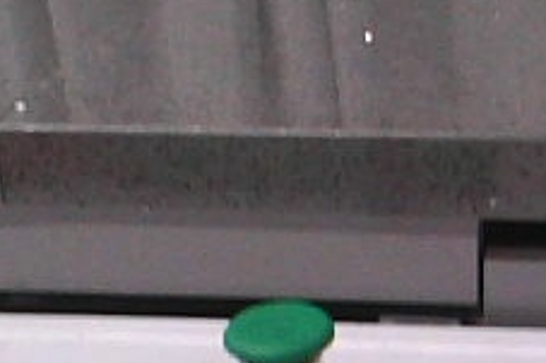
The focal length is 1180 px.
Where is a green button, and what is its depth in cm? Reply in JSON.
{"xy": [280, 335], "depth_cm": 40.0}
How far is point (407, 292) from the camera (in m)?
0.571
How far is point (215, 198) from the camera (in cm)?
54.1
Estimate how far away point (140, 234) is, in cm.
57.2
